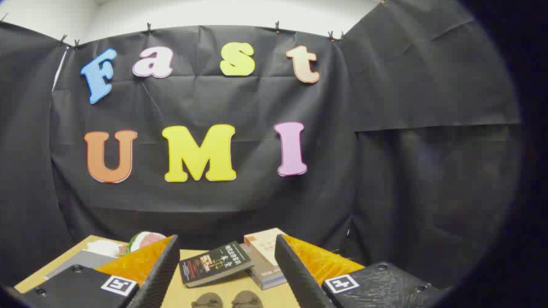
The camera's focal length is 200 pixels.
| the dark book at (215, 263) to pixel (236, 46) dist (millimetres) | 1278 |
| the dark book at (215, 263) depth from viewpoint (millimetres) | 586 |
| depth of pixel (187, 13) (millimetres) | 918 |
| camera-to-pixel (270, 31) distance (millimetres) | 1082 |
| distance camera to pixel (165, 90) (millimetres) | 886 |
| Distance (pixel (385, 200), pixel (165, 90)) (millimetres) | 1362 |
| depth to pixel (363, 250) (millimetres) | 969 |
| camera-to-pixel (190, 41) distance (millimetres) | 933 |
